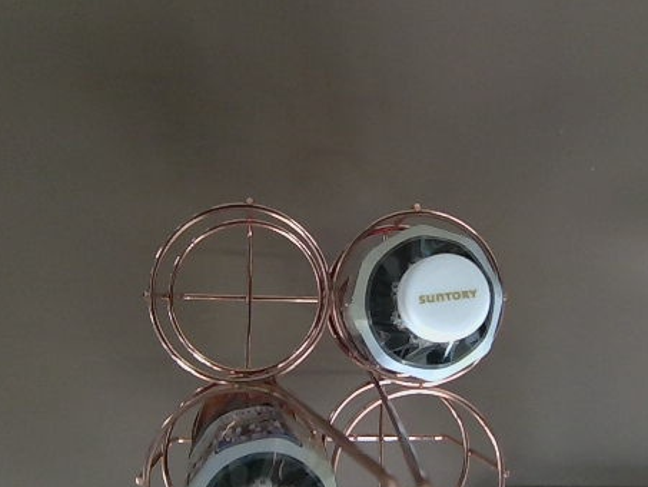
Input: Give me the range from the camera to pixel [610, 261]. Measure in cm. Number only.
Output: 50.5
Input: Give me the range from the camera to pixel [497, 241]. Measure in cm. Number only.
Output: 49.9
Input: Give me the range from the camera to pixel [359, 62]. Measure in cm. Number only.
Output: 49.5
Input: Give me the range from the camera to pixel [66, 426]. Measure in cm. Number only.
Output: 47.0
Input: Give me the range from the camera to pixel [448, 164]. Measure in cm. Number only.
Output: 49.8
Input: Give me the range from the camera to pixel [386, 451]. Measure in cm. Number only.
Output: 48.8
